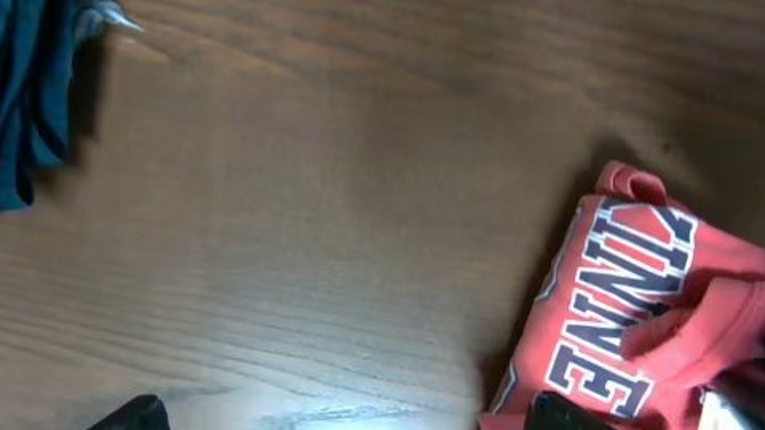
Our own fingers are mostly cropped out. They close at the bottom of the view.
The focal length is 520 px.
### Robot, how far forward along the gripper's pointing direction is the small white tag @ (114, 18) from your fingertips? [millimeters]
Approx. 251mm.

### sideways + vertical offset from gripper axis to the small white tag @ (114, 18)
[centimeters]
Move the gripper 13.6cm left and 5.5cm up.

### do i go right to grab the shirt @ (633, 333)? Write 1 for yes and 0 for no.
1

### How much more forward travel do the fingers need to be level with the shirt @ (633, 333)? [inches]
About 4.5in along the axis.

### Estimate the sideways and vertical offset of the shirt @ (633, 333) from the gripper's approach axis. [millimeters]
It's 125mm right and 65mm down.

